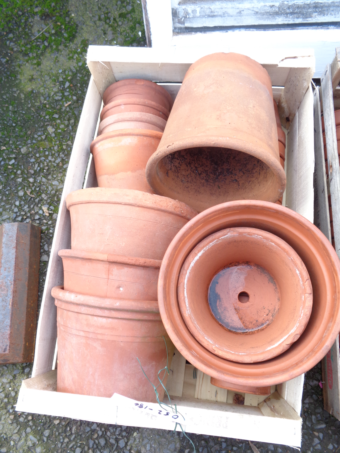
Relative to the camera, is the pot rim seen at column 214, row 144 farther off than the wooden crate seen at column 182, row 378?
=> No.
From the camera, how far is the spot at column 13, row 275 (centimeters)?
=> 61.6
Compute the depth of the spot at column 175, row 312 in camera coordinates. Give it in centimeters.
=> 44.2
